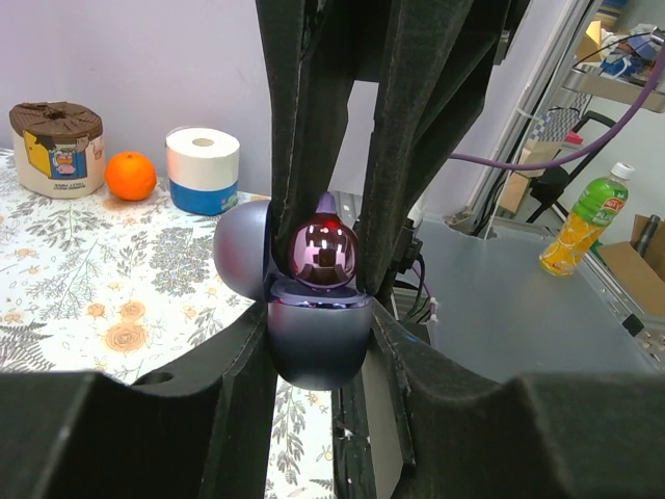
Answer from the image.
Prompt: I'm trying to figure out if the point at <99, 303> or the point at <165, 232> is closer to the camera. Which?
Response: The point at <99, 303>

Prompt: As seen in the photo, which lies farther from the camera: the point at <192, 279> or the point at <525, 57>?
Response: The point at <525, 57>

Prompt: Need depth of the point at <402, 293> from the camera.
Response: Roughly 621 mm

